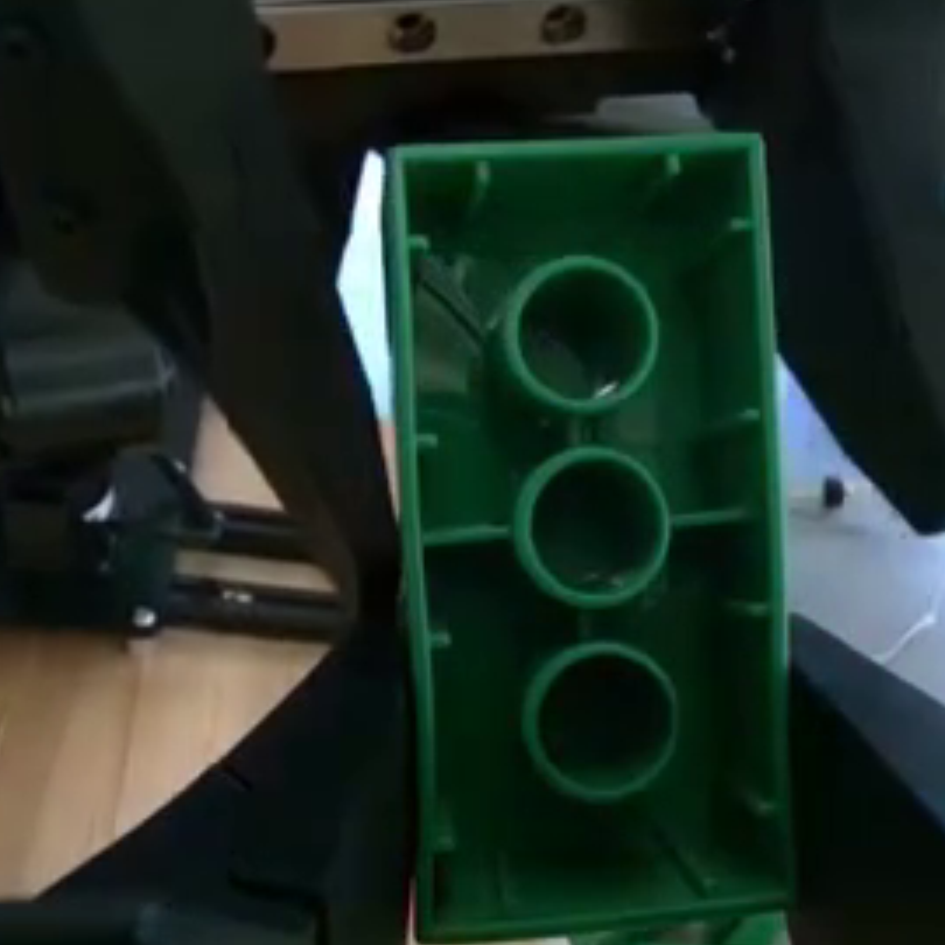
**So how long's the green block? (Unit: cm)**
6.9 cm

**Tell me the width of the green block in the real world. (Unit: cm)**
3.2 cm

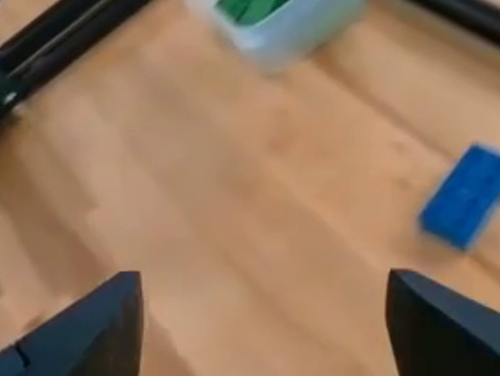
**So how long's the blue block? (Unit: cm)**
6.8 cm

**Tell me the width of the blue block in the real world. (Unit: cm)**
3.4 cm

